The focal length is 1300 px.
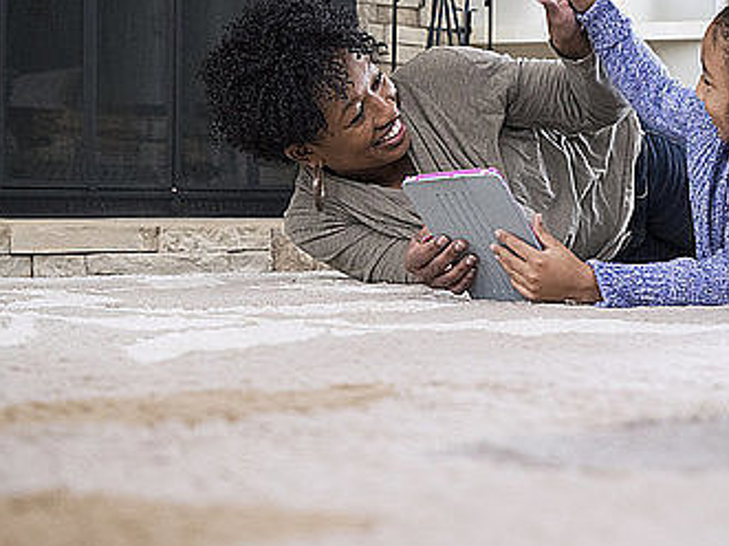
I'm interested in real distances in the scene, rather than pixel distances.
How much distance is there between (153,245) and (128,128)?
1.56 feet

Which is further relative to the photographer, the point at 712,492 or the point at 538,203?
the point at 538,203

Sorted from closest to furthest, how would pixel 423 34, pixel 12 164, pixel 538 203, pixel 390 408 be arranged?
pixel 390 408, pixel 538 203, pixel 12 164, pixel 423 34

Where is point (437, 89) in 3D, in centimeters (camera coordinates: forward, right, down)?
(227, 13, -32)

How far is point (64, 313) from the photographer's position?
1738 millimetres

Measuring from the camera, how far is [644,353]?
4.09ft

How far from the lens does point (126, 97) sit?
3.30 metres

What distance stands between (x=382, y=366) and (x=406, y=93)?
1.22 metres

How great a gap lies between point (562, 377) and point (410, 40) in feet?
9.43

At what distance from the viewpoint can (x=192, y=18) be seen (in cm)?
340

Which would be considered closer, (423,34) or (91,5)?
(91,5)

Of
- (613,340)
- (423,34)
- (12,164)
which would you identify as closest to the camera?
(613,340)

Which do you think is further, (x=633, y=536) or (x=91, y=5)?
(x=91, y=5)

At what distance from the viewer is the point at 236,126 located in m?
2.32

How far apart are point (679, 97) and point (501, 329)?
2.02 ft

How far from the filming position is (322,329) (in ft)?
4.91

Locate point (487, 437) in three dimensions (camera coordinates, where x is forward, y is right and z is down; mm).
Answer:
(830, 79, 104)

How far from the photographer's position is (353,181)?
2.36 m

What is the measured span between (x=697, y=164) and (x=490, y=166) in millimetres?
452

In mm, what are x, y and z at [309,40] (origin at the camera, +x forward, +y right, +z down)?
(2247, -96, -403)

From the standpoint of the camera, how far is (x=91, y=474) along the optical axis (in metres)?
0.73

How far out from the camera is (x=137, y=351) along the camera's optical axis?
129 centimetres

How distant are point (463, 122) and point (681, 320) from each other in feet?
2.51
